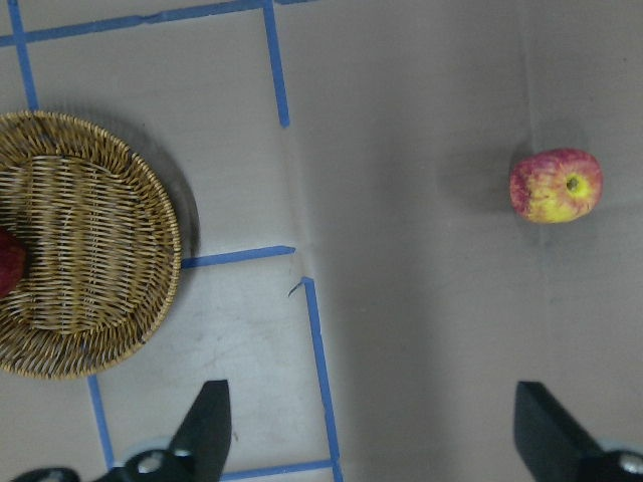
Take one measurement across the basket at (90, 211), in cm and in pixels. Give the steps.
Actual size ≈ 22.7 cm
Edges: (90, 124), (90, 374)
Size in the image = 374 - 124 = 250 px
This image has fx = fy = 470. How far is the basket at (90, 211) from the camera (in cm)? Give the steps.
Depth = focal length × actual size / size in the image = 470 × 22.7 / 250 = 42.7 cm
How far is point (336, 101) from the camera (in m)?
0.441
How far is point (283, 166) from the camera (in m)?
0.449
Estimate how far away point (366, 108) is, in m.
0.442
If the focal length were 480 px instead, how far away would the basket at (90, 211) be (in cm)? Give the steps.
Depth = focal length × actual size / size in the image = 480 × 22.7 / 250 = 43.6 cm
